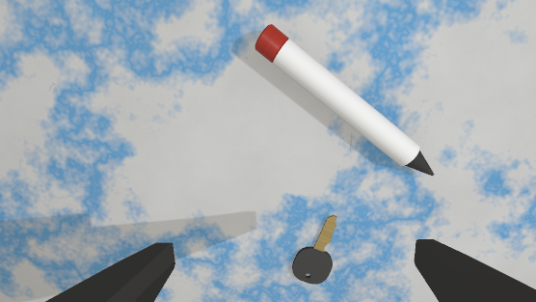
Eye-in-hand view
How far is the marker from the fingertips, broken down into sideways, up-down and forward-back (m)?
right 0.026, then up 0.064, then forward 0.053
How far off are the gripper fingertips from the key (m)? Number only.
0.082
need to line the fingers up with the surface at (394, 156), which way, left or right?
right
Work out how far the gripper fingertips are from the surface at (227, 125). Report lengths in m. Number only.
0.095
